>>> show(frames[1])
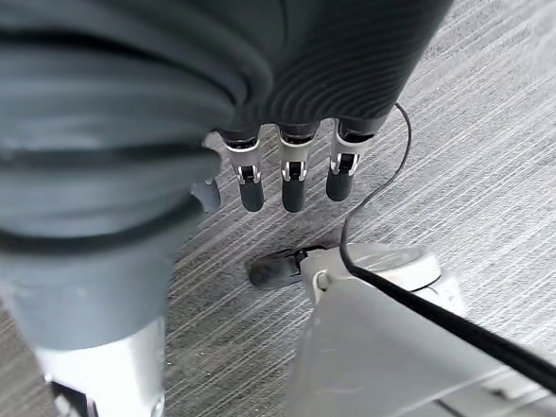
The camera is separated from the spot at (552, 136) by 22.6 inches.
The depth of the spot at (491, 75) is 23.2 inches.
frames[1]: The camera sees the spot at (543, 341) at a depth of 21.7 inches.
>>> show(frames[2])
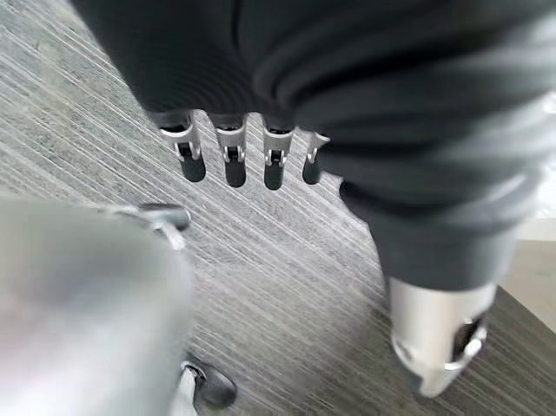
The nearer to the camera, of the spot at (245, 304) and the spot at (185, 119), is the spot at (185, 119).
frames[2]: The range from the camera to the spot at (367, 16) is 1.9 inches.
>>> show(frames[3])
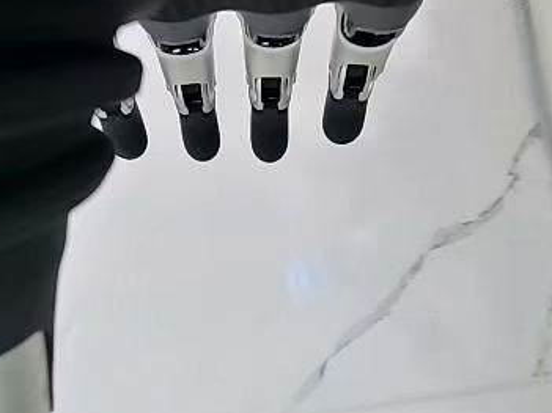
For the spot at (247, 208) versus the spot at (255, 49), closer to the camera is the spot at (255, 49).
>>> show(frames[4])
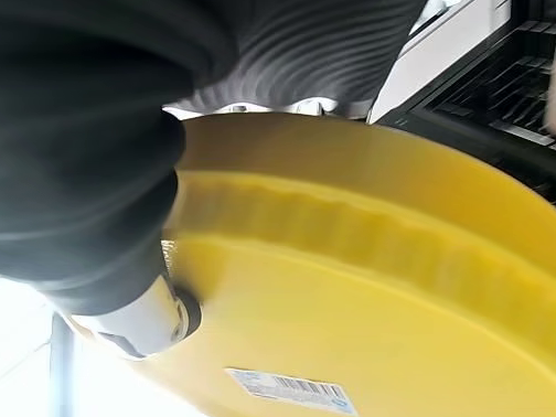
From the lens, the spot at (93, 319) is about 3.1 inches away.
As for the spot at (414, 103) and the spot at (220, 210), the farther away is the spot at (414, 103).
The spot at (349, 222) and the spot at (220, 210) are 1.3 inches apart.
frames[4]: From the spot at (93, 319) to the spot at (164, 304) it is 0.7 inches.
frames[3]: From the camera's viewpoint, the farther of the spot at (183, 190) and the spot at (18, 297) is the spot at (183, 190).
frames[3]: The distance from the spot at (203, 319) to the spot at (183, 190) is 6.4 inches.
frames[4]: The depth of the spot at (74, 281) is 2.4 inches.
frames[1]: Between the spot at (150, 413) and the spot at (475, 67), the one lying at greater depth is the spot at (475, 67).
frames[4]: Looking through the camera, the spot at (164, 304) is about 3.6 inches away.
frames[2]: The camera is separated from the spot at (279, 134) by 6.6 inches.
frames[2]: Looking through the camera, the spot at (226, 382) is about 25.6 inches away.
